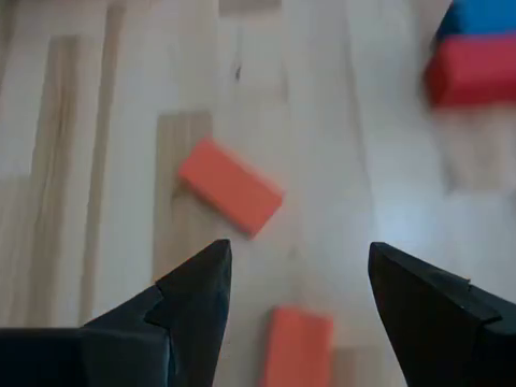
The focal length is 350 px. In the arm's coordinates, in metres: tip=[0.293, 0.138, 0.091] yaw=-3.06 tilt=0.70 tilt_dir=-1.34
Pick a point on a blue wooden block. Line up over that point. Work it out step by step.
Blue wooden block: at (506, 16)
Where the gripper would land: (309, 280)
Gap right in the image ≈ 0.118 m
Gap up in the image ≈ 0.144 m
Image right, in the arm's axes = (cos(yaw), sin(yaw)) = (cos(-3.06), sin(-3.06)) = (-0.997, -0.082)
Image up, in the arm's axes = (-sin(yaw), cos(yaw)) = (0.082, -0.997)
Move = gap right × image right + gap up × image up = 0.118 × (-0.997, -0.082) + 0.144 × (0.082, -0.997) = (-0.106, -0.153) m
New position = tip + move = (0.293, 0.138) + (-0.106, -0.153) = (0.187, -0.015) m
Length of the move = √((-0.106)² + (-0.153)²) = 0.186 m
Lined up to begin with (within 0.02 m)? 0.186 ≥ 0.02, so no
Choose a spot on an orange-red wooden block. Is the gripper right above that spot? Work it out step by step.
Orange-red wooden block: at (297, 339)
Where the gripper would land: (309, 280)
Gap right in the image ≈ -0.006 m
Gap up in the image ≈ -0.030 m
Image right, in the arm's axes = (cos(yaw), sin(yaw)) = (cos(-3.06), sin(-3.06)) = (-0.997, -0.082)
Image up, in the arm's axes = (-sin(yaw), cos(yaw)) = (0.082, -0.997)
Move = gap right × image right + gap up × image up = -0.006 × (-0.997, -0.082) + (-0.030) × (0.082, -0.997) = (0.004, 0.030) m
New position = tip + move = (0.293, 0.138) + (0.004, 0.030) = (0.297, 0.168) m
Length of the move = √(0.004² + 0.030²) = 0.030 m
Lined up (within 0.02 m)? 0.030 ≥ 0.02, so no
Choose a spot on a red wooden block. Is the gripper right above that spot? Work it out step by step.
Red wooden block: at (492, 67)
Where the gripper would land: (309, 280)
Gap right in the image ≈ 0.105 m
Gap up in the image ≈ 0.111 m
Image right, in the arm's axes = (cos(yaw), sin(yaw)) = (cos(-3.06), sin(-3.06)) = (-0.997, -0.082)
Image up, in the arm's axes = (-sin(yaw), cos(yaw)) = (0.082, -0.997)
Move = gap right × image right + gap up × image up = 0.105 × (-0.997, -0.082) + 0.111 × (0.082, -0.997) = (-0.096, -0.119) m
New position = tip + move = (0.293, 0.138) + (-0.096, -0.119) = (0.197, 0.019) m
Length of the move = √((-0.096)² + (-0.119)²) = 0.153 m
Lined up (within 0.02 m)? 0.153 ≥ 0.02, so no
